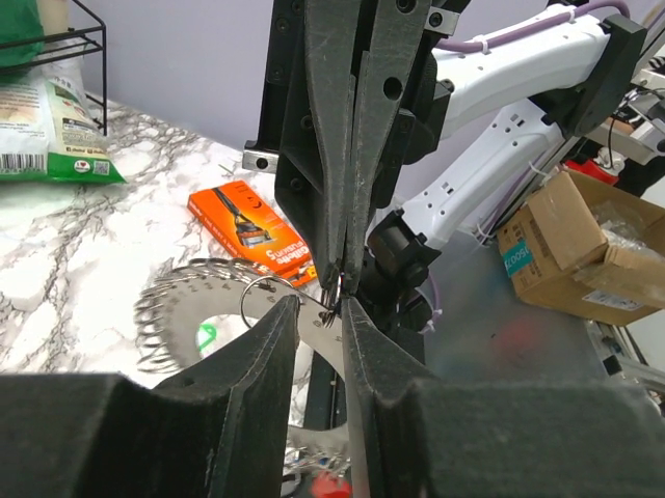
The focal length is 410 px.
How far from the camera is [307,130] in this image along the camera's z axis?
0.18 m

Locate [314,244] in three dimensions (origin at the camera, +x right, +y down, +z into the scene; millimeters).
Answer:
(-8, -4, 163)

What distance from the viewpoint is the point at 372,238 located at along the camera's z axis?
547mm

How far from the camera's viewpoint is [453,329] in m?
0.64

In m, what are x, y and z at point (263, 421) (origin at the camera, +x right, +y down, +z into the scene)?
(-0.014, 0.033, 0.079)

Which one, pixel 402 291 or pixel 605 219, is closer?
pixel 402 291

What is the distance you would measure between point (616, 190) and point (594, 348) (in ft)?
0.98

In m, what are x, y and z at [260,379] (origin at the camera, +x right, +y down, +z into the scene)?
(-0.014, 0.024, 0.077)

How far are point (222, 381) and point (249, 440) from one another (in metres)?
0.01

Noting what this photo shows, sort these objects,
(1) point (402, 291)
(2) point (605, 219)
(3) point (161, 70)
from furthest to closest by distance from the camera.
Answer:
(2) point (605, 219)
(3) point (161, 70)
(1) point (402, 291)

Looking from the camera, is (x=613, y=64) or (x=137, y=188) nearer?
(x=613, y=64)

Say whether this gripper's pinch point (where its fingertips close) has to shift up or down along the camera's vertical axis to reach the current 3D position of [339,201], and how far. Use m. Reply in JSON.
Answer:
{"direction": "up", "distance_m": 0.037}

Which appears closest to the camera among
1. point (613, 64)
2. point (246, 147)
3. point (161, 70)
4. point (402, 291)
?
point (246, 147)

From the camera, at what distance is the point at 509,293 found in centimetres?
76.9

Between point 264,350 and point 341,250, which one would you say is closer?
point 264,350

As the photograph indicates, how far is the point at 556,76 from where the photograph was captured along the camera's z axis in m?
0.36

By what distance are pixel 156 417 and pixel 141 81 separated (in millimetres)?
818

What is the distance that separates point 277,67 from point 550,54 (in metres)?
0.28

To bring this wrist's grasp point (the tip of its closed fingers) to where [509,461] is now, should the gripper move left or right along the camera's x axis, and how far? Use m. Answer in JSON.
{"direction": "right", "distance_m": 0.019}

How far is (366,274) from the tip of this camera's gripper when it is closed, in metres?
0.44

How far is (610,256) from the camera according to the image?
0.62 meters

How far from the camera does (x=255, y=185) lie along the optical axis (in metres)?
0.70

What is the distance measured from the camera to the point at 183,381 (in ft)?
0.24

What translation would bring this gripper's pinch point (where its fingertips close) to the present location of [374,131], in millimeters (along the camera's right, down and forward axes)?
(21, -65, 5)

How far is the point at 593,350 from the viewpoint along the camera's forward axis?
746 mm

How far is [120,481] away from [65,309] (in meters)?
0.48

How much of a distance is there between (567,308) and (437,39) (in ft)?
2.43
